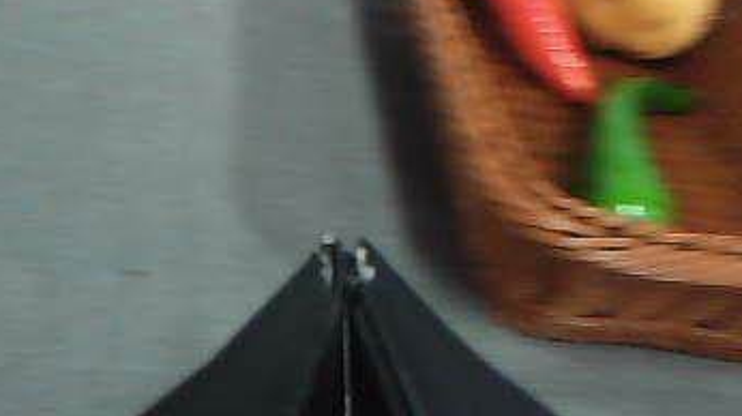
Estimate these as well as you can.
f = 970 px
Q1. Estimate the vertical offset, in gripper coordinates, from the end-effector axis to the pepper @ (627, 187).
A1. 8.2 centimeters down

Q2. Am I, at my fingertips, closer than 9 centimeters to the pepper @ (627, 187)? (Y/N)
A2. N

